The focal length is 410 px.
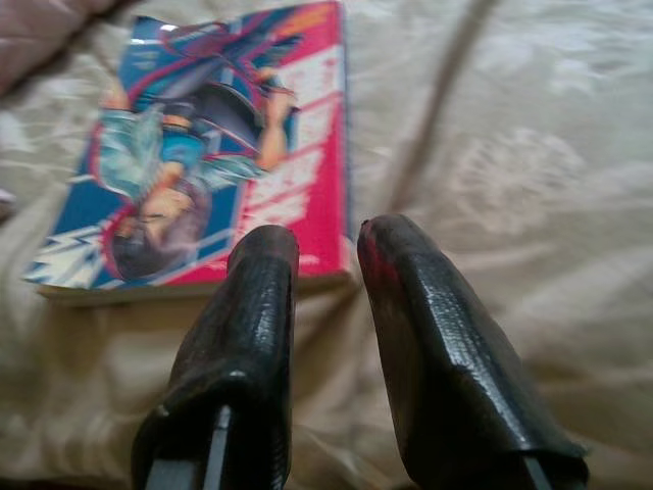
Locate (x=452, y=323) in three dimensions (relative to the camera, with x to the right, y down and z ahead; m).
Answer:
(0.019, 0.012, 0.060)

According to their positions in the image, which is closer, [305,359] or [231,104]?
[305,359]

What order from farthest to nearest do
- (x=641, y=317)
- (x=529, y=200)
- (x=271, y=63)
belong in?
(x=271, y=63)
(x=529, y=200)
(x=641, y=317)

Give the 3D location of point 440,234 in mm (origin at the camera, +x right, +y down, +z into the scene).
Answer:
(50, -3, 179)

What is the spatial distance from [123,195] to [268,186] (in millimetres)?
76

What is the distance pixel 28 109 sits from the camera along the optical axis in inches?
11.15

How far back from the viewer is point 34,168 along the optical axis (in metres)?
0.25

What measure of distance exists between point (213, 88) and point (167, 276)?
126mm

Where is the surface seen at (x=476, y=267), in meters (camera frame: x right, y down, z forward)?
(0.062, 0.011, 0.168)

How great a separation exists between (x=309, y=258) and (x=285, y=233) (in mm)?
71

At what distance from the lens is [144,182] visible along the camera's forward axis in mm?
211

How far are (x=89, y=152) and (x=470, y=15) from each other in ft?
0.80

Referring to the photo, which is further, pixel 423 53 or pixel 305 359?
pixel 423 53

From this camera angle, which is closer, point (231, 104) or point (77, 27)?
point (231, 104)

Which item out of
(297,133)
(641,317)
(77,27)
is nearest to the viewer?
(641,317)

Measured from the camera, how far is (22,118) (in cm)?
27.8

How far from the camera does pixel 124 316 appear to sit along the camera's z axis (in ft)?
0.60

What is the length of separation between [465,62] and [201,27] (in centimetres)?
18.0

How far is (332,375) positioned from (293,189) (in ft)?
0.28

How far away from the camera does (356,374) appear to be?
0.532 feet

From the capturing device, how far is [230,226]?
7.37 inches

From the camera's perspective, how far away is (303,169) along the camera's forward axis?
19.8cm

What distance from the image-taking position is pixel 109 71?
0.953ft
